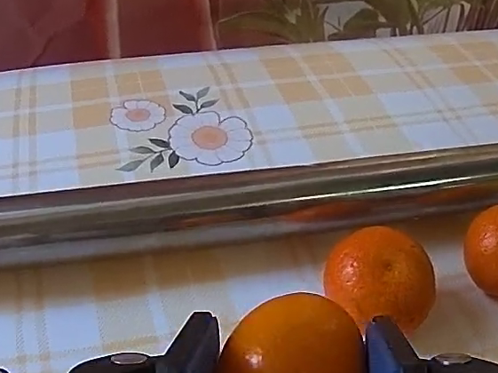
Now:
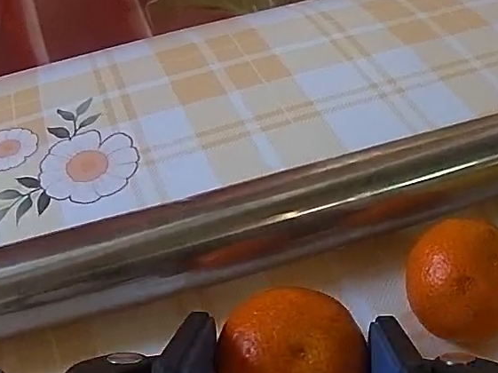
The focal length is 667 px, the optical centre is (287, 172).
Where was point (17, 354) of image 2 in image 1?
[155, 267]
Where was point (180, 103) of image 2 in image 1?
[284, 102]
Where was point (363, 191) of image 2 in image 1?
[432, 179]
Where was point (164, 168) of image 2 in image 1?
[273, 147]
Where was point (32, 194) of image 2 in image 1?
[163, 152]
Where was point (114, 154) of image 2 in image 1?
[232, 132]
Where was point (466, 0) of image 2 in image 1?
out of view
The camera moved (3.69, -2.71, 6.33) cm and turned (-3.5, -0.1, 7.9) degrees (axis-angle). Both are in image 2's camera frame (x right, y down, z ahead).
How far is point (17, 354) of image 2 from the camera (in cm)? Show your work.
Same point in image 1: (155, 267)
Lens distortion: too large to triangulate
Depth ≈ 18.2 cm
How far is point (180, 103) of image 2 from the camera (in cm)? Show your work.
Same point in image 1: (284, 102)
Lens distortion: small
Without the rotation = (284, 102) rotated by (3.5, 0.1, -7.9) degrees = (273, 62)
Parallax in x = 273 - 180 = 93 px
Pixels from centre = 273 - 287 = -14 px
Depth = (focal length · move right - pixels from centre · move ahead) / parallax = (667 · 3.69 - (-14) · 6.33) / 93 = (2461.23 - (-88.62)) / 93 = 2549.85 / 93 = 27.4 cm
